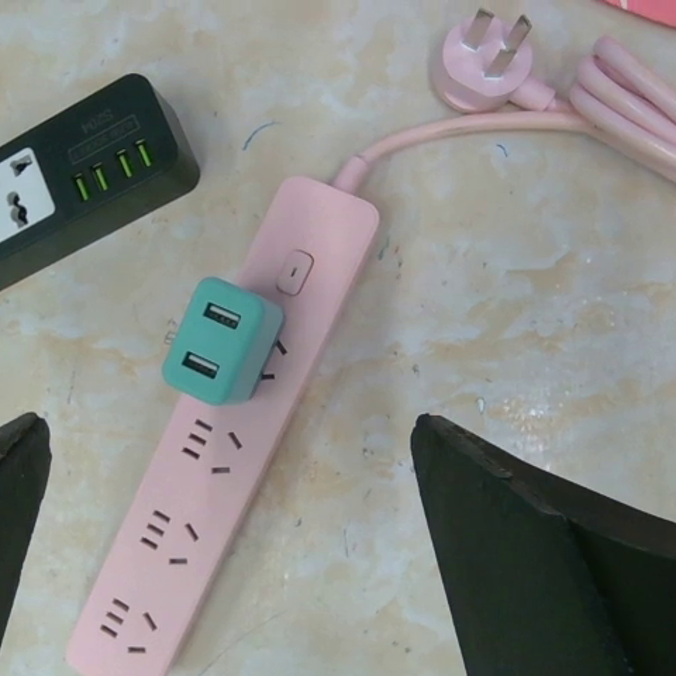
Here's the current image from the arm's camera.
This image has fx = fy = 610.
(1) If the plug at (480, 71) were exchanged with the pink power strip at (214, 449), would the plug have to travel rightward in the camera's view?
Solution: no
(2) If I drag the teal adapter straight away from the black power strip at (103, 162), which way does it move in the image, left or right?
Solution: right
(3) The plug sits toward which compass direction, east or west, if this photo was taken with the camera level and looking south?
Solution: west
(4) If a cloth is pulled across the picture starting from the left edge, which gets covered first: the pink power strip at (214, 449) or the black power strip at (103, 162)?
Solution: the black power strip
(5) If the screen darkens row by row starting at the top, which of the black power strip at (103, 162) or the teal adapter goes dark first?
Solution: the black power strip
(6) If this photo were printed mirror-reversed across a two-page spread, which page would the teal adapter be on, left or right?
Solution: right
